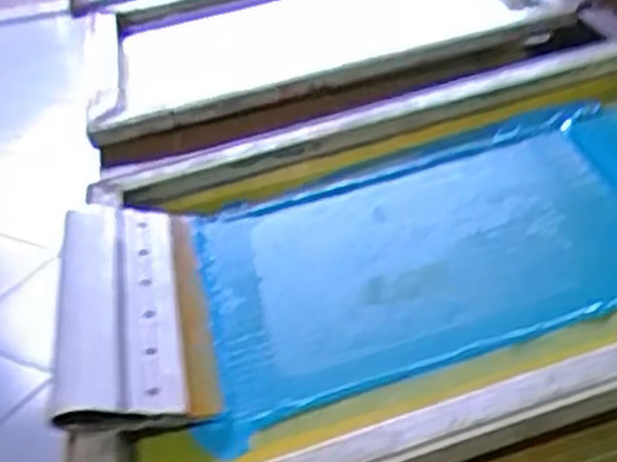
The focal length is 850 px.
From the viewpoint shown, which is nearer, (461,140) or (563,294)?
(563,294)

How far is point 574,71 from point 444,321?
1.455ft

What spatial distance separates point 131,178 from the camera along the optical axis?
102.1cm

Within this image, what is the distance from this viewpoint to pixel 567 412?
0.59 m

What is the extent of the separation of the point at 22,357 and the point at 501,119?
1.77m

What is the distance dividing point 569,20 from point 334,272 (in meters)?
0.61

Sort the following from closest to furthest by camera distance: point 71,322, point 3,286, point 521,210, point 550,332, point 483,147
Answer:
point 550,332 → point 71,322 → point 521,210 → point 483,147 → point 3,286

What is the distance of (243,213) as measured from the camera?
0.93 metres

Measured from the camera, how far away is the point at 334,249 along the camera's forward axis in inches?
33.77

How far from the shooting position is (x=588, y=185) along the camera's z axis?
838mm

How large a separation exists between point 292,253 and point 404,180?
0.514 feet

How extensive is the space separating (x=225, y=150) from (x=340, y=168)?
130mm

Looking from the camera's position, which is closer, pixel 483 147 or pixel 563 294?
pixel 563 294

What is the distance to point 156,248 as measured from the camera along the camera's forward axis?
855mm

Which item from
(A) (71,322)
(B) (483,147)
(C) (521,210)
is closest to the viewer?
(A) (71,322)

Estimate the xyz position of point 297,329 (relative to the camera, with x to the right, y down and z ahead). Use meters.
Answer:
(-0.009, 0.089, 0.774)

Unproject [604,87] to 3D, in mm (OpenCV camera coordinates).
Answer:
(351, -173, 975)

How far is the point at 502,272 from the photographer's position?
29.44 inches

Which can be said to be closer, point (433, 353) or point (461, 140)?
point (433, 353)

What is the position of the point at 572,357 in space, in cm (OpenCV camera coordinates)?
(20.1, 9.7, 62.3)

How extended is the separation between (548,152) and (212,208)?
14.78 inches

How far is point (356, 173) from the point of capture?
0.95 m

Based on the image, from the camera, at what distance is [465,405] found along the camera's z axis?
0.60m
